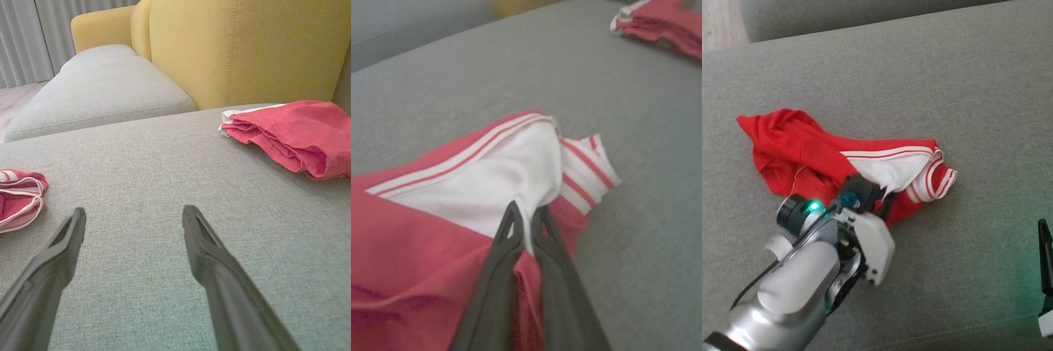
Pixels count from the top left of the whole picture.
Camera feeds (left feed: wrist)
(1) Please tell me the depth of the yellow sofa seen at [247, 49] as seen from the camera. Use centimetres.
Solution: Estimated at 58.3 centimetres.
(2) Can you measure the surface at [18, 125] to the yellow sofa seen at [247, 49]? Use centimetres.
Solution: 59.9 centimetres or so.
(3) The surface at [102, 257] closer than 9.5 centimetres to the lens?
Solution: nope
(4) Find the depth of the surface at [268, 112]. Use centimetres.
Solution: Somewhere near 31.7 centimetres.
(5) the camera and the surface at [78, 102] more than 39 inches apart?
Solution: nope
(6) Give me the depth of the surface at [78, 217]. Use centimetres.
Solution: Estimated at 9.3 centimetres.
